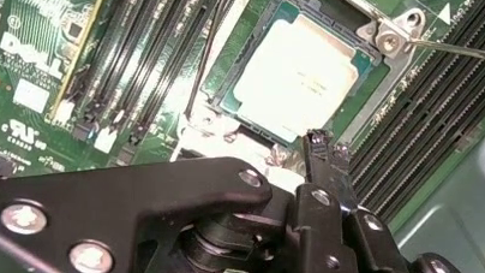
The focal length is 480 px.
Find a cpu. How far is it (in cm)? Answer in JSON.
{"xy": [301, 77], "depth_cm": 19.8}
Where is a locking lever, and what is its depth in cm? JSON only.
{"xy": [474, 54], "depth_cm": 15.5}
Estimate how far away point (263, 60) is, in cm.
19.5
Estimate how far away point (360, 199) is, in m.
0.24
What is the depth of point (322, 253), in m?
0.10
